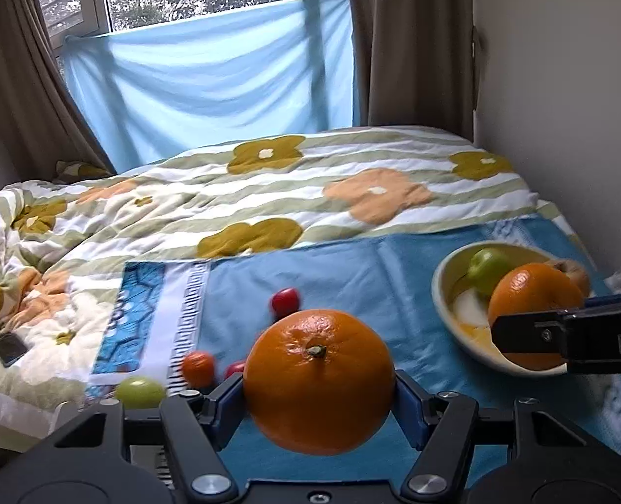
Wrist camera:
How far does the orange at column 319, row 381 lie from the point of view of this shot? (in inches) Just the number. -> 4.4
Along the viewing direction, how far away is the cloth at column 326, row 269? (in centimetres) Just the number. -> 45.3
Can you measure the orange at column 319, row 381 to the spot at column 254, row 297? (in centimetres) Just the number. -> 32.2
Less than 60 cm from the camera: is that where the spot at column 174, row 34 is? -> no
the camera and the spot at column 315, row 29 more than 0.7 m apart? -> yes
